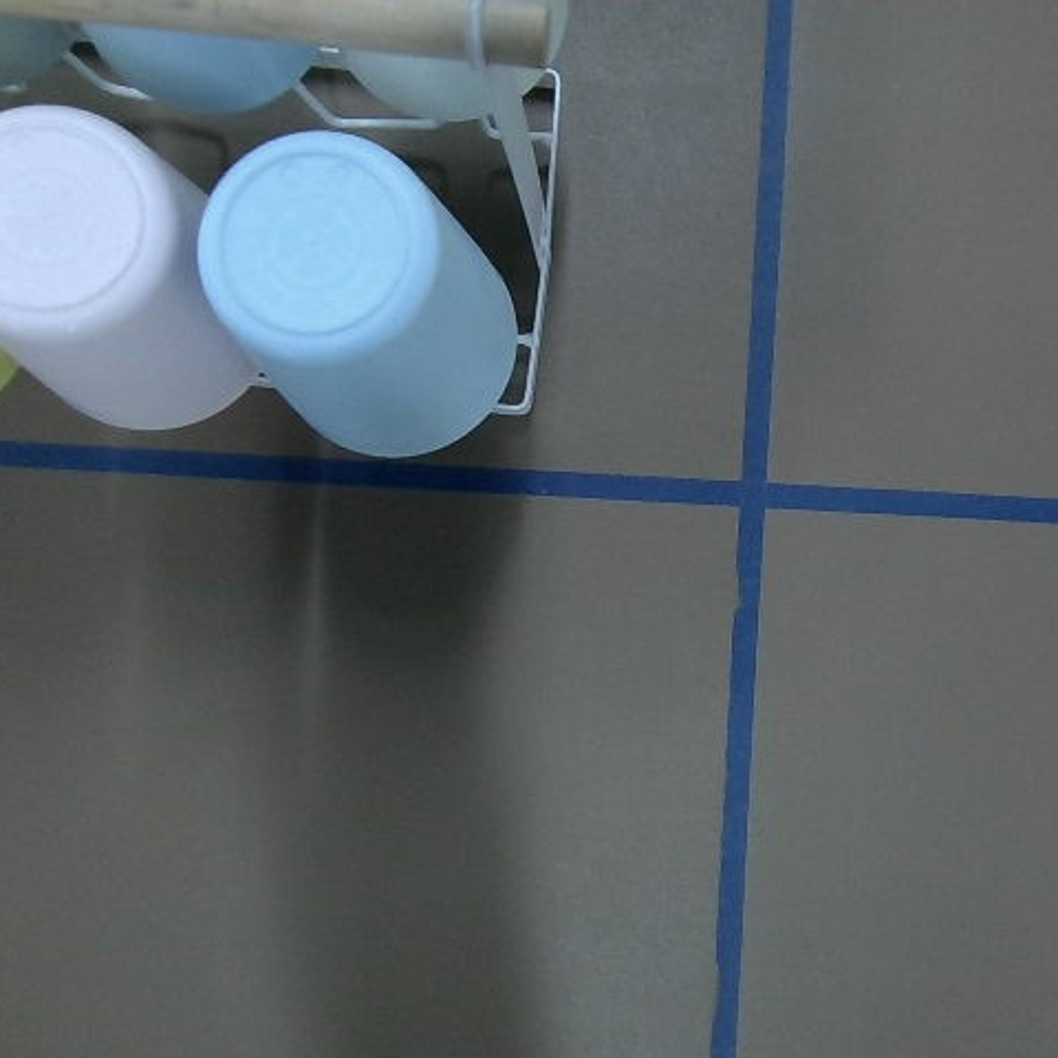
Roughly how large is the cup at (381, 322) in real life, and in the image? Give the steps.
Actual span ≈ 9.4 cm
Endpoints: (245, 160), (470, 428)
Apparent span = √((470 - 245)² + (428 - 160)²) = 350 px
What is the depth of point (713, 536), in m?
0.40
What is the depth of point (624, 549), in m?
0.40
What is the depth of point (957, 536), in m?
0.40
